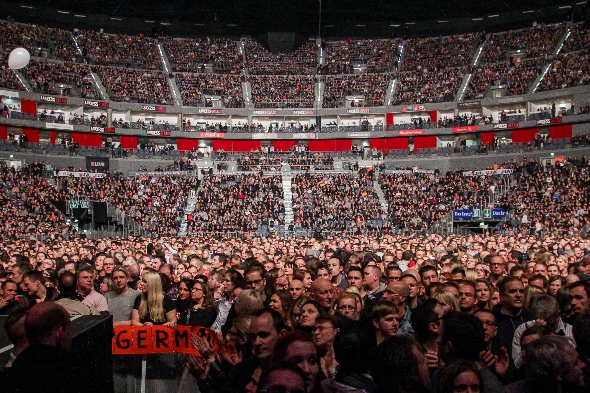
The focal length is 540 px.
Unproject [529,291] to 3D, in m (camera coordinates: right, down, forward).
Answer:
(2.85, 1.15, 6.56)

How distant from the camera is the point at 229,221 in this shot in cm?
3588

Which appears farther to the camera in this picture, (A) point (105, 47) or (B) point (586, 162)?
(A) point (105, 47)

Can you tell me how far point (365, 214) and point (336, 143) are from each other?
726 inches

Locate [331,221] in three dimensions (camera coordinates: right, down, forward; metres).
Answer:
(2.43, 1.69, 36.00)

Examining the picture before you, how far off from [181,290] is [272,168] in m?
38.4

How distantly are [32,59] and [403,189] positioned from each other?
3452cm

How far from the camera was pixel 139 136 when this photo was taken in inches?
2032

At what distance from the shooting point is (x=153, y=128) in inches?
2012

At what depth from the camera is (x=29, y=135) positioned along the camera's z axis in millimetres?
46125

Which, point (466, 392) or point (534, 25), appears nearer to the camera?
point (466, 392)

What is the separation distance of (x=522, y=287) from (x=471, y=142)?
48.6m

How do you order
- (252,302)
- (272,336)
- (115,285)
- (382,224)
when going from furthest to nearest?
(382,224) → (115,285) → (252,302) → (272,336)

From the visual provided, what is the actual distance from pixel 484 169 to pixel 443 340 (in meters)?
44.4

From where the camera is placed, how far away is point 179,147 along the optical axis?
174 feet

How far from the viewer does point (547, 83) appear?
48.3 metres

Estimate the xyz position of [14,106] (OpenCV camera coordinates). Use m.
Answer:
(-23.76, -7.65, 45.81)

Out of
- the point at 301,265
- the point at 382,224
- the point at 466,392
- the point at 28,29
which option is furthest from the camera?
the point at 28,29

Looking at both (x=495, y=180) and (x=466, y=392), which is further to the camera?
(x=495, y=180)

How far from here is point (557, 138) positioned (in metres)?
46.5

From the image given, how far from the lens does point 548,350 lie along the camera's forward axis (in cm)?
357

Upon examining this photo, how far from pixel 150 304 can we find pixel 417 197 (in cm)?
3481

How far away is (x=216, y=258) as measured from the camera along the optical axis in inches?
530
